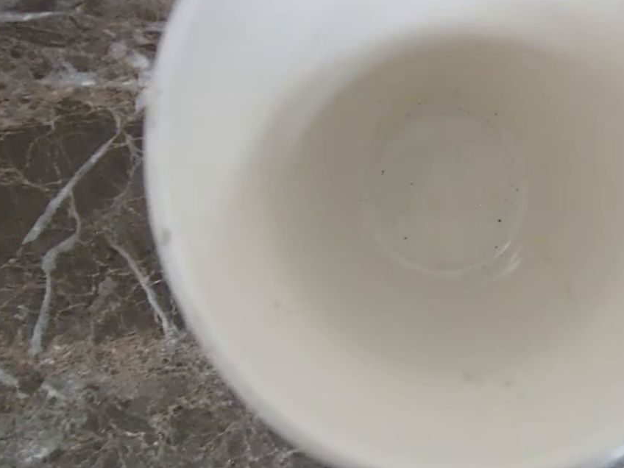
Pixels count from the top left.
Any idea how far the surface at (10,349) is from the surface at (9,306)? Measure in metres. Answer in a sentence.
=> The distance is about 0.013 metres.
Estimate how far from the lens the surface at (118,177) is. Measure in metres. Tell me briefly.
=> About 0.194 metres from the camera.
For this image, determine the depth of the surface at (181,328). Measure in metres. Tell me briefly.
=> Somewhere near 0.188 metres.
The surface at (10,349) — depth? Measure in metres. Answer in a sentence.
=> That's 0.203 metres.
If I'm looking through this camera, how far away is the surface at (12,329)? Measure in metres. Answer in a sentence.
=> Its depth is about 0.203 metres.
When you look at this picture and think about how far things are from the camera, which would you say is nearer, the surface at (121,366) or the surface at (330,427)? Tell me briefly.
=> Looks like the surface at (330,427).
how far is it the surface at (121,366) to the surface at (12,329)
Measure in metres. Tell me briefly.
=> Around 0.039 metres, point to point.
Say the depth of the surface at (9,306). Measure in metres. Tell me briefly.
=> Depth: 0.203 metres.
